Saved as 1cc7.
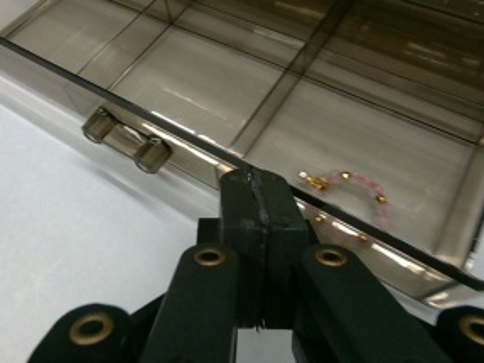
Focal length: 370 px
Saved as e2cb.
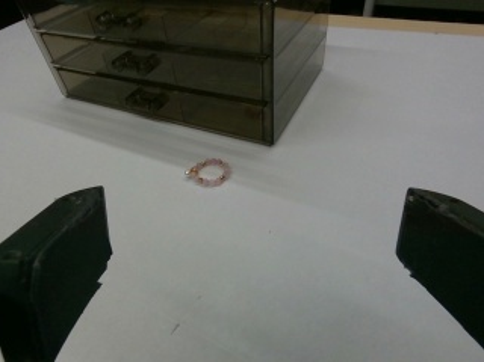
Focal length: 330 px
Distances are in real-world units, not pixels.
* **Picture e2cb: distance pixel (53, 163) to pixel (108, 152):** 4 centimeters
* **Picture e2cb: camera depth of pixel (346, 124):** 26 centimeters
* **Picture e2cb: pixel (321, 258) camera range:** 18 centimeters
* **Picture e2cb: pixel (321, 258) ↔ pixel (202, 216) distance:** 8 centimeters
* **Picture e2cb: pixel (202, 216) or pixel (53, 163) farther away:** pixel (53, 163)
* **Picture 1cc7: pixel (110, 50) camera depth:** 18 centimeters
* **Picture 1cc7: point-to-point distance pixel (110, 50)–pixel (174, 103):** 5 centimeters
